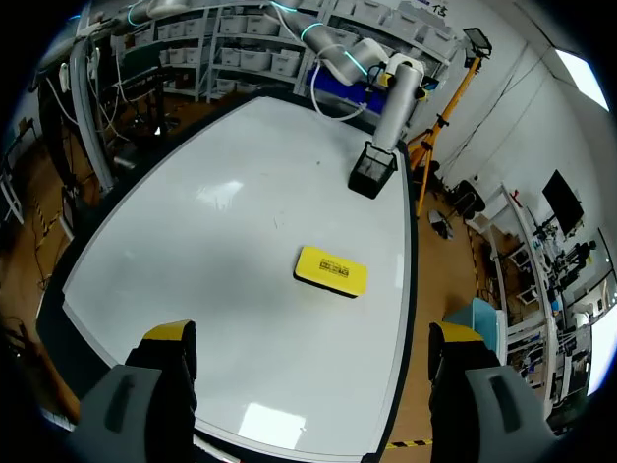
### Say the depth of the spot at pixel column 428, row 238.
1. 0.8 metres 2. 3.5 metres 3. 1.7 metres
3. 1.7 metres

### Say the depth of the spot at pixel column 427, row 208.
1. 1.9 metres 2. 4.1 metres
1. 1.9 metres

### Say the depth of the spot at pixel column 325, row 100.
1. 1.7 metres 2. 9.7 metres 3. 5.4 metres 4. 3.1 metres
1. 1.7 metres

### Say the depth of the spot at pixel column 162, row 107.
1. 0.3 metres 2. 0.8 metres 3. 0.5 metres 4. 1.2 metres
4. 1.2 metres

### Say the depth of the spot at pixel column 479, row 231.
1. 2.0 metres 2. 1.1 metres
1. 2.0 metres

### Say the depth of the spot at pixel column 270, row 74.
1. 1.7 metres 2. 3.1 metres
1. 1.7 metres

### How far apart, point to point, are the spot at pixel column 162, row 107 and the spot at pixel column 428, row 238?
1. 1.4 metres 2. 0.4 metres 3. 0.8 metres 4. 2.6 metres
4. 2.6 metres

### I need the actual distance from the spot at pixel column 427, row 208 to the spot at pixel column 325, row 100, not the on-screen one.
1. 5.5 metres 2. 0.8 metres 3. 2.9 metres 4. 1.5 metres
4. 1.5 metres

